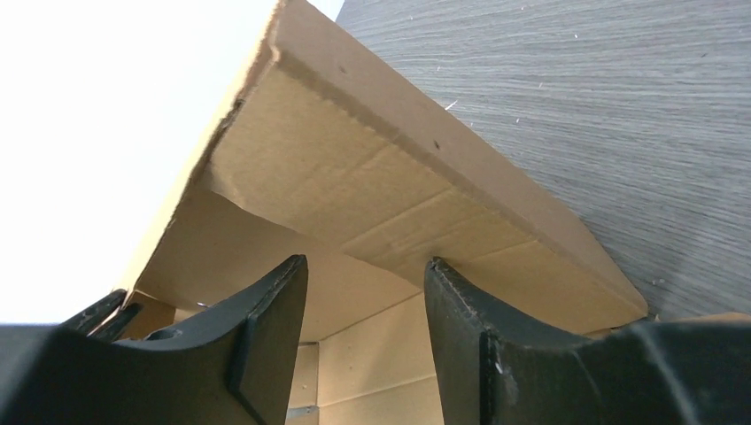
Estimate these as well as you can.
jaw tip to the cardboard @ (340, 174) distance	5.2 cm
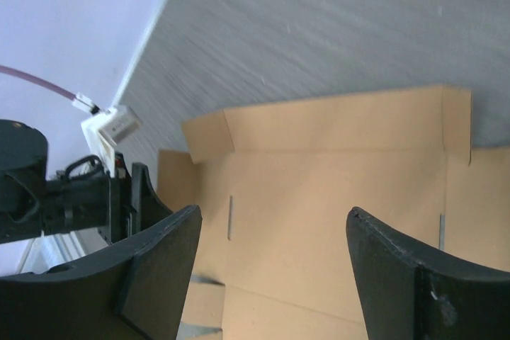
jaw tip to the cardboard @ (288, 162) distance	22.8 cm
